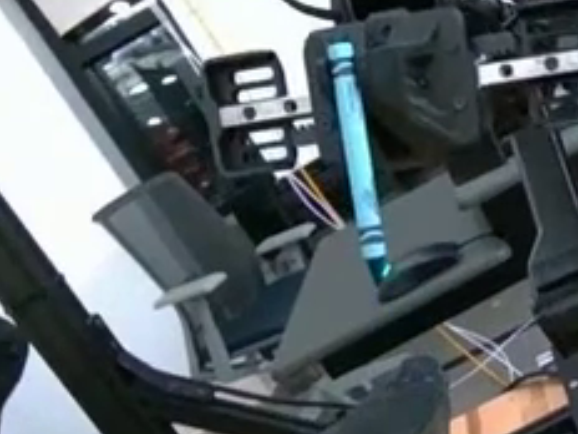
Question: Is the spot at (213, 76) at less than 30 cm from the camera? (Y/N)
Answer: N

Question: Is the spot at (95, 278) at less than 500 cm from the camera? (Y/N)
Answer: Y

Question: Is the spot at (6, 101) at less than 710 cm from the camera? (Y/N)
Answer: Y

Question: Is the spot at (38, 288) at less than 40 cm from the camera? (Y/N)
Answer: N

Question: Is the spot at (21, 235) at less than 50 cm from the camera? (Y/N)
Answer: N

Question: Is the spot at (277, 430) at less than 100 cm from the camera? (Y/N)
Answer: Y

